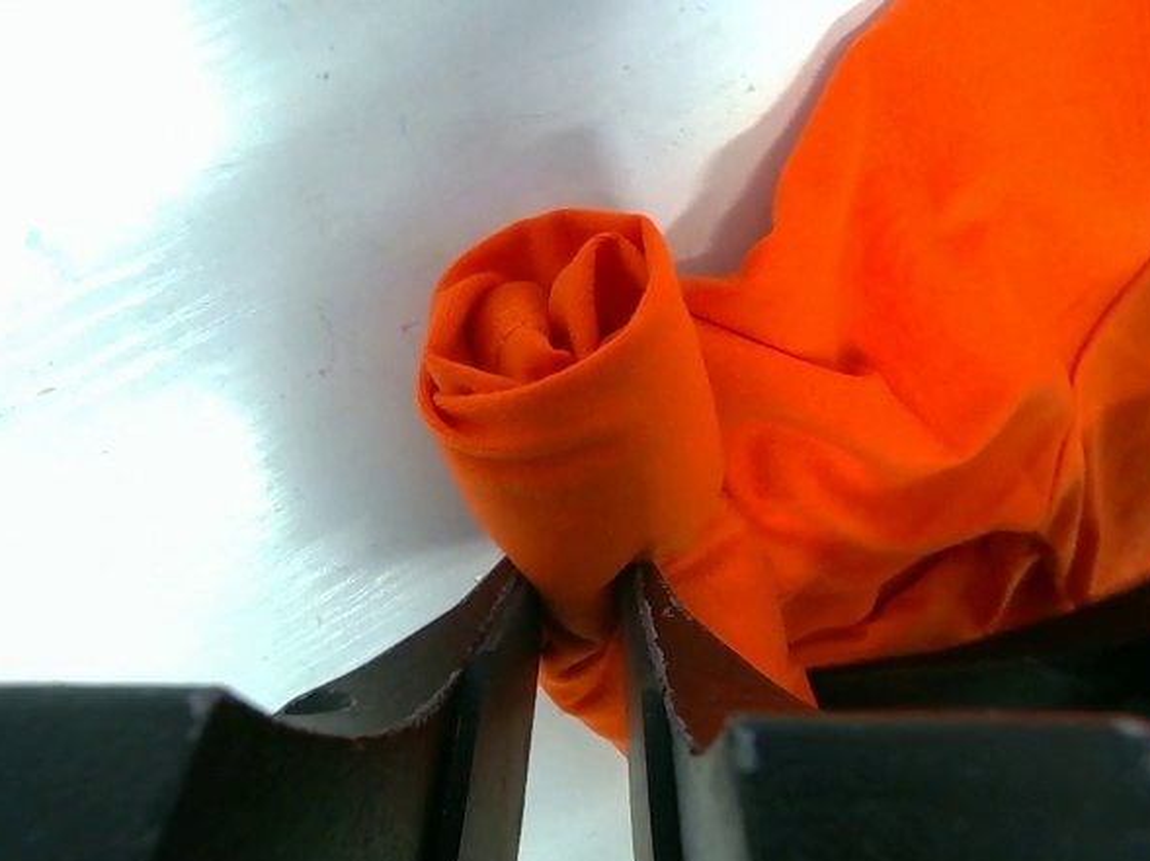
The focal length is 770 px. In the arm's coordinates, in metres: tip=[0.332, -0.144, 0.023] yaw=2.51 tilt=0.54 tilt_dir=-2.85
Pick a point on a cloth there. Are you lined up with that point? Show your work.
Cloth there: at (576, 606)
Spot straight below the gripper: (581, 564)
Gap right in the image ~ -0.005 m
Gap up in the image ~ 0.000 m
Image right, in the arm's axes = (cos(yaw), sin(yaw)) = (cos(2.51), sin(2.51)) = (-0.807, 0.590)
Image up, in the arm's axes = (-sin(yaw), cos(yaw)) = (-0.590, -0.807)
Move = gap right * image right + gap up * image up = -0.005 * (-0.807, 0.590) + 0.000 * (-0.590, -0.807) = (0.004, -0.003) m
Goal = tip + move = (0.332, -0.144) + (0.004, -0.003) = (0.336, -0.147) m
Distance to move = sqrt(0.004**2 + (-0.003)**2) = 0.005 m
Lined up (within 0.02 m)? 0.005 < 0.02, so yes
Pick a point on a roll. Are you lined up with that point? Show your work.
Roll: at (557, 371)
Spot straight below the gripper: (581, 564)
Gap right in the image ~ -0.007 m
Gap up in the image ~ 0.044 m
Image right, in the arm's axes = (cos(yaw), sin(yaw)) = (cos(2.51), sin(2.51)) = (-0.807, 0.590)
Image up, in the arm's axes = (-sin(yaw), cos(yaw)) = (-0.590, -0.807)
Move = gap right * image right + gap up * image up = -0.007 * (-0.807, 0.590) + 0.044 * (-0.590, -0.807) = (-0.020, -0.040) m
Goal = tip + move = (0.332, -0.144) + (-0.020, -0.040) = (0.312, -0.184) m
Distance to move = sqrt((-0.020)**2 + (-0.040)**2) = 0.045 m
Lined up (within 0.02 m)? 0.045 >= 0.02, so no
